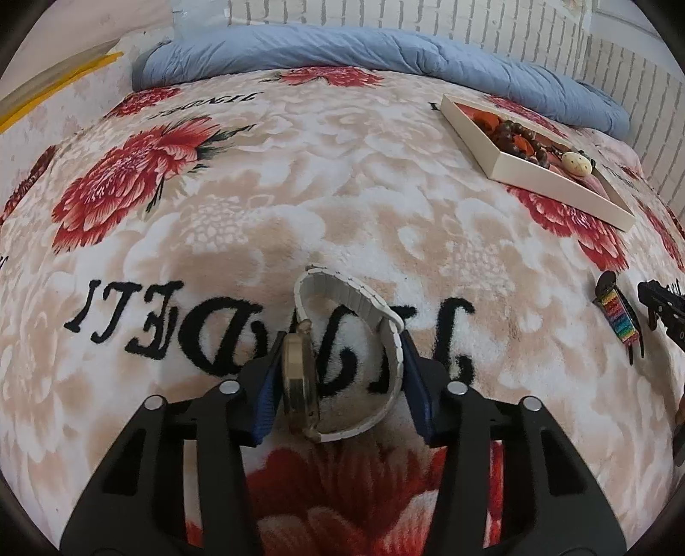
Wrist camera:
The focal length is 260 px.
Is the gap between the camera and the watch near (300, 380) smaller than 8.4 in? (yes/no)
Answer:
Yes
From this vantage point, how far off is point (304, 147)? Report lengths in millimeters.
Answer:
242
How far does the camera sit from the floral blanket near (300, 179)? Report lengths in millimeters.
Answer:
205
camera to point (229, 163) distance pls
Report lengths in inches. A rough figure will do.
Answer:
9
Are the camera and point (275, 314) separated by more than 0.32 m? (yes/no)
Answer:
No
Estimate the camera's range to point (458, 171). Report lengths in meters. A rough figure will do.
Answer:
0.24
